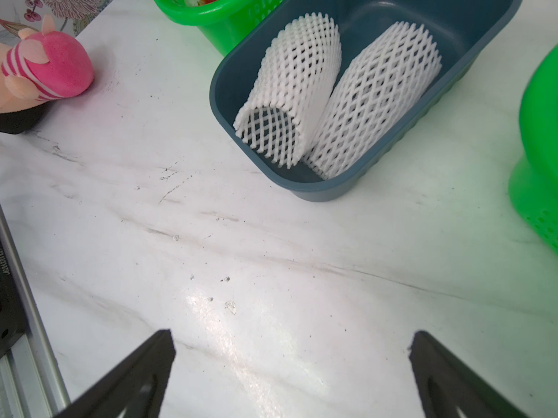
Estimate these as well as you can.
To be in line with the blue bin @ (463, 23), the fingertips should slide 0.162 metres right.
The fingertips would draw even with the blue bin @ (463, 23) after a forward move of 0.222 metres.
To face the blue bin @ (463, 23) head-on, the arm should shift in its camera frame up.
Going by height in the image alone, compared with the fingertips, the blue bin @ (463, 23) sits higher.
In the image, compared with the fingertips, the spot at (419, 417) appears lower.
